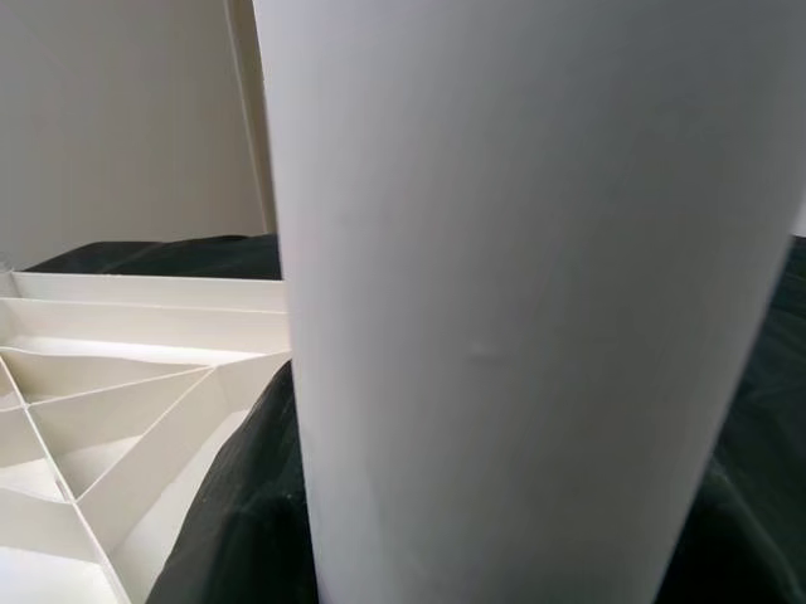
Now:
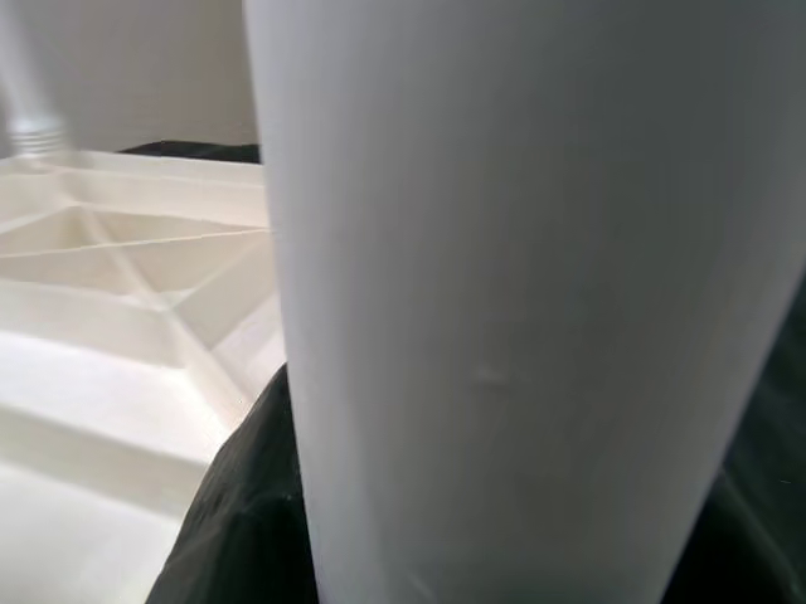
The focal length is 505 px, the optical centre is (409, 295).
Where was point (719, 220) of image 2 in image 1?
out of view
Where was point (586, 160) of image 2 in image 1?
out of view
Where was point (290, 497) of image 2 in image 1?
on the gripper
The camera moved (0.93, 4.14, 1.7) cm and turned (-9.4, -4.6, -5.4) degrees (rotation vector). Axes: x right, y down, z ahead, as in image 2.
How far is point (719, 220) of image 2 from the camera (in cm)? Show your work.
Match in image 1: out of view, so can't triangulate
Depth by eye ≈ 4.6 cm
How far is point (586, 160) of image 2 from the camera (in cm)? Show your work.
Match in image 1: out of view, so can't triangulate
Depth by eye ≈ 4.1 cm
